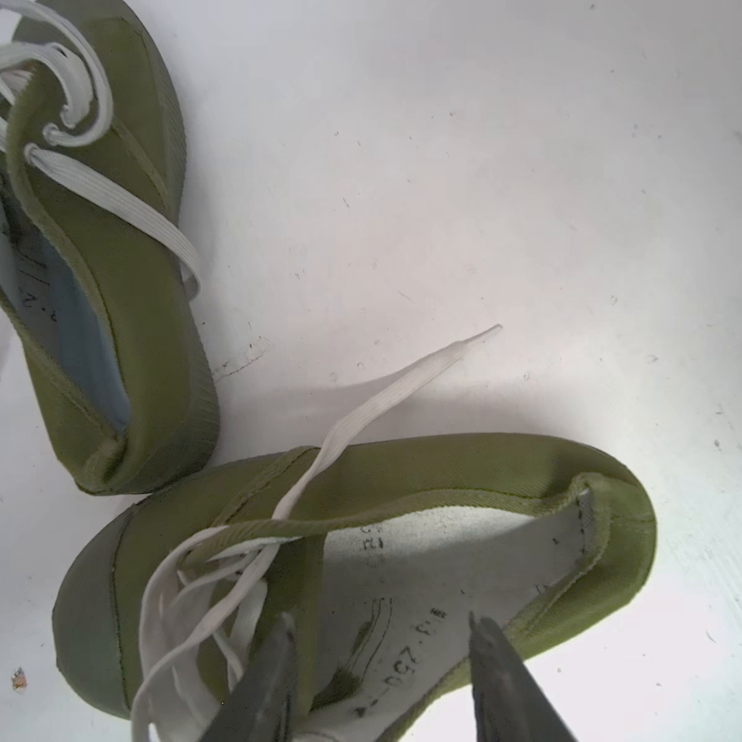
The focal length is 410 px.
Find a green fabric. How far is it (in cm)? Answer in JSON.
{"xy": [527, 475], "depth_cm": 15.9}
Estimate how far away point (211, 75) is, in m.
0.253
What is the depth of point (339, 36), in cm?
24.2
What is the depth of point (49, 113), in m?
0.167
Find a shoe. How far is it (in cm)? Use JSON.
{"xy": [374, 539], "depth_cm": 20.0}
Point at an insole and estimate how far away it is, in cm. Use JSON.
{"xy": [415, 570], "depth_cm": 19.5}
